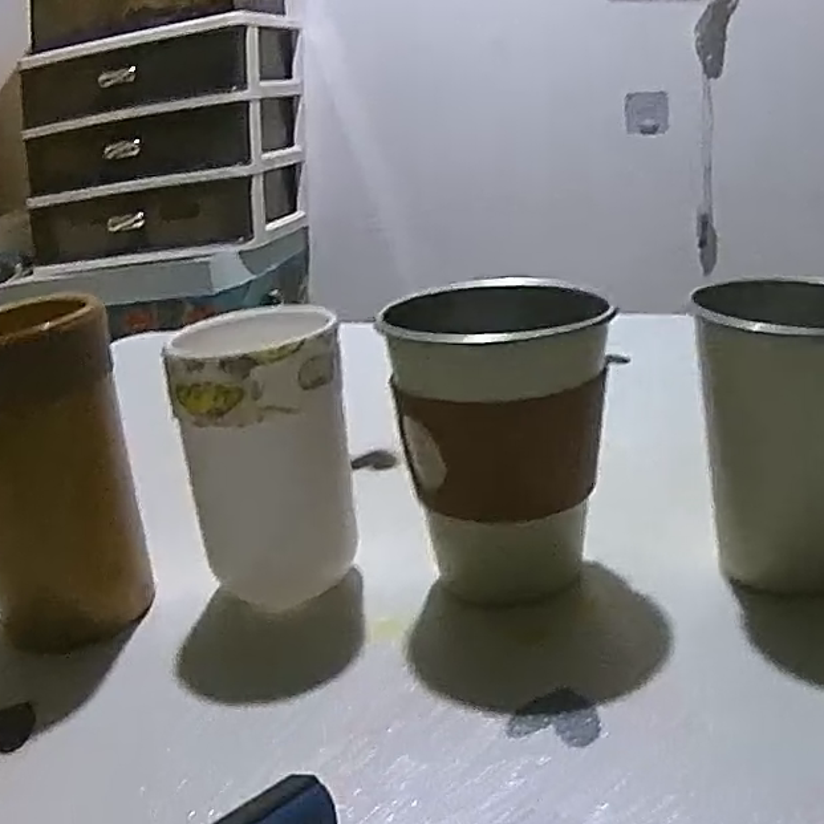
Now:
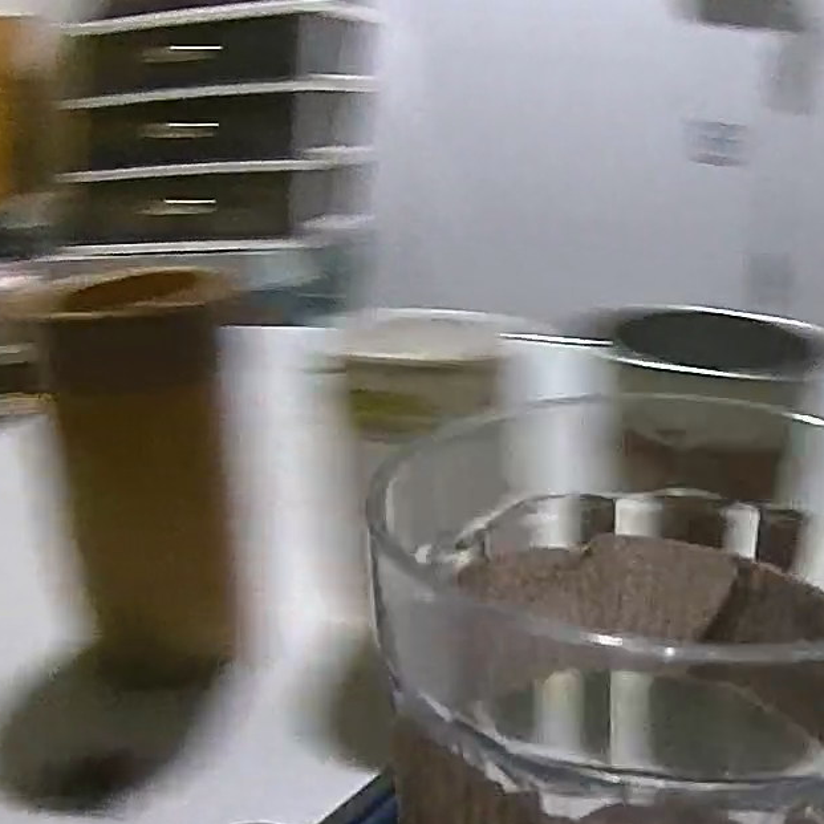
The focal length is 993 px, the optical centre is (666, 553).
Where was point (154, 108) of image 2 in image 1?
[102, 129]
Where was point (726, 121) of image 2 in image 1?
[646, 90]
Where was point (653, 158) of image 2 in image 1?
[584, 133]
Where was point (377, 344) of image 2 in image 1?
[216, 343]
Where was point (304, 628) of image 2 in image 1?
[193, 592]
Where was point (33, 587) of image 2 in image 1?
out of view
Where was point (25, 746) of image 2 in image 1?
out of view
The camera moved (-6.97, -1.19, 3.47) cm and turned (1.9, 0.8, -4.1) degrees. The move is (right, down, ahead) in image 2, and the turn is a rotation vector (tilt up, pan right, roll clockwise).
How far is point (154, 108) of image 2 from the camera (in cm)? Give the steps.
Same point in image 1: (102, 129)
Lens distortion: too large to triangulate
Estimated depth ≈ 95.2 cm
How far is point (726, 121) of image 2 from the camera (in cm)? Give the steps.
Same point in image 1: (646, 90)
Lens distortion: too large to triangulate
Estimated depth ≈ 117.7 cm
